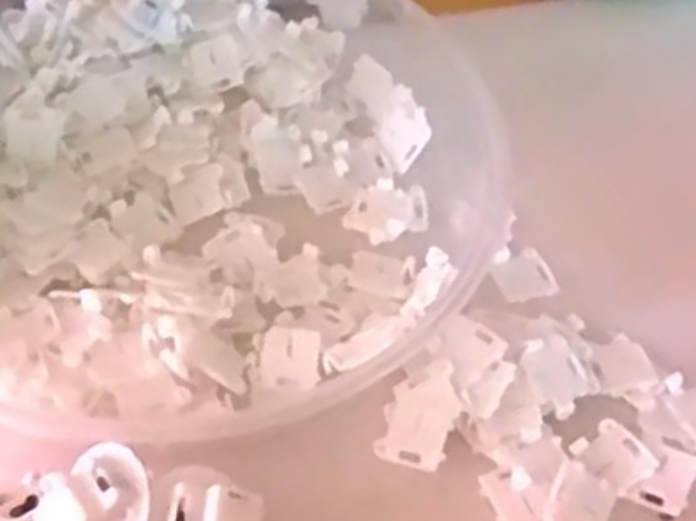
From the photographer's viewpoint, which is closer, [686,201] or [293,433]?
[293,433]

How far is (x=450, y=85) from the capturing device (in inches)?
15.50

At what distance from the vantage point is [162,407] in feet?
1.029

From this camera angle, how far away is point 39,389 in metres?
0.308

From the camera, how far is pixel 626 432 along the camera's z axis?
1.087ft

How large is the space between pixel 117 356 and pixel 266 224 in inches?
3.07

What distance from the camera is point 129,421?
0.310 m

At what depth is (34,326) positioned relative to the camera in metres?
0.324

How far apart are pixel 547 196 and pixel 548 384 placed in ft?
0.352

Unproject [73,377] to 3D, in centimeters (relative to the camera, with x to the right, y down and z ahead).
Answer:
(-8.1, 3.4, 31.3)

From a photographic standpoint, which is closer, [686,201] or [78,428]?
[78,428]

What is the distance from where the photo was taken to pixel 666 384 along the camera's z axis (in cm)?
34.7

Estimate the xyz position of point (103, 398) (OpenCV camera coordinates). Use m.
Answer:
(-0.072, 0.040, 0.312)

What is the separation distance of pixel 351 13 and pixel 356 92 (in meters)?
0.052

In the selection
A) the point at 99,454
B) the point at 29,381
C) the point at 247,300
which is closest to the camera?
the point at 99,454

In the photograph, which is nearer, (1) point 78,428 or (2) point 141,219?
(1) point 78,428

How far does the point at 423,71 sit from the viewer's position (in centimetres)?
40.1

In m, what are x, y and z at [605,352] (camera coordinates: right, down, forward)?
(0.083, 0.030, 0.357)

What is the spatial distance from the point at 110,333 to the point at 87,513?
7.1cm

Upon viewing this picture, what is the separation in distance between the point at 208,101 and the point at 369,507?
0.168 metres

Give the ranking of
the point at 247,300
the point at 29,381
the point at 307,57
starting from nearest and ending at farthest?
the point at 29,381
the point at 247,300
the point at 307,57

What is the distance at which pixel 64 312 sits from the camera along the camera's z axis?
0.330 meters

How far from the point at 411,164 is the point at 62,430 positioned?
0.163 metres
